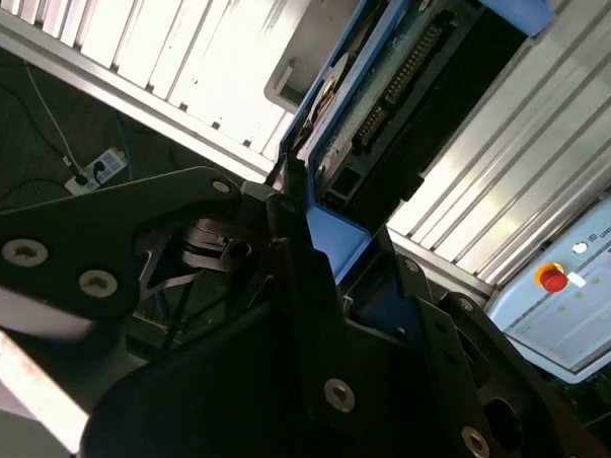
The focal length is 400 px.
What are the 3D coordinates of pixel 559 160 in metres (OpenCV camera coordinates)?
(0.302, -0.081, 0.476)

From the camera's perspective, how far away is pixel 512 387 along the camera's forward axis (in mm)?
96

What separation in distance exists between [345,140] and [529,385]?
0.081 metres

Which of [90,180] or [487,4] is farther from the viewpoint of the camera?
[90,180]

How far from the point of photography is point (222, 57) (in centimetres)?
41.5

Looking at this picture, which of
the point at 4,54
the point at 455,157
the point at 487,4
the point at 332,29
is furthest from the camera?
the point at 4,54

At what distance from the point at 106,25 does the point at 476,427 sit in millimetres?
465

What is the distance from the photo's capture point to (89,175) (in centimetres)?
132.9

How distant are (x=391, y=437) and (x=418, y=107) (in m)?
0.078

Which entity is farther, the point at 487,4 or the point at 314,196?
the point at 314,196

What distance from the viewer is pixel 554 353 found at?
23.45 inches

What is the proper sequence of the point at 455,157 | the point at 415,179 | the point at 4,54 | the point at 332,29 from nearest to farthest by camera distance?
the point at 415,179 < the point at 332,29 < the point at 455,157 < the point at 4,54

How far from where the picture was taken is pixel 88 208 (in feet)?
0.256

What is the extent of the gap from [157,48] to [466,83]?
39.4 cm

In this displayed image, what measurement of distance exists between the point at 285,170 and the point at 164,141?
49.79 inches

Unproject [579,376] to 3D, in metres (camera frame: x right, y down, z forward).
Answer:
(0.423, 0.228, 0.621)

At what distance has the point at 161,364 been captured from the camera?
63 millimetres

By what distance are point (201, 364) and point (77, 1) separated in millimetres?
454

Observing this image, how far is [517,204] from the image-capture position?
1.657 feet

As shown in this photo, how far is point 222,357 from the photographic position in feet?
0.225

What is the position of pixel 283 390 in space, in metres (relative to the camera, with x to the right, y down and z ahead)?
(-0.004, 0.027, 0.067)

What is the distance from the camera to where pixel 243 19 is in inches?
15.65

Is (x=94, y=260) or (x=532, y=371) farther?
(x=532, y=371)
